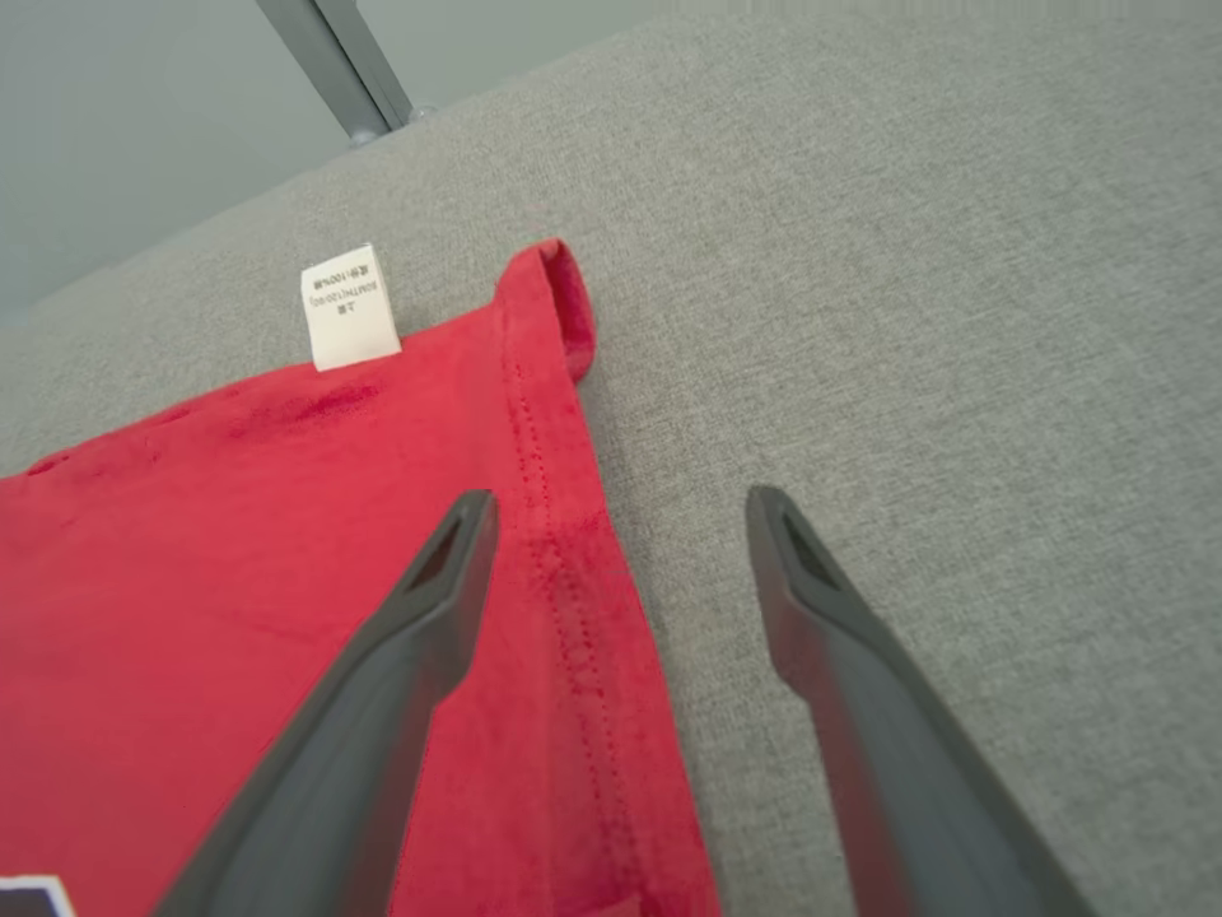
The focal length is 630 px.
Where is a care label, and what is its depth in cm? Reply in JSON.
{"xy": [351, 306], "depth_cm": 18.5}
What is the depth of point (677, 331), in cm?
17.0
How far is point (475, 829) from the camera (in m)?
0.119
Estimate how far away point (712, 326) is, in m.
0.168
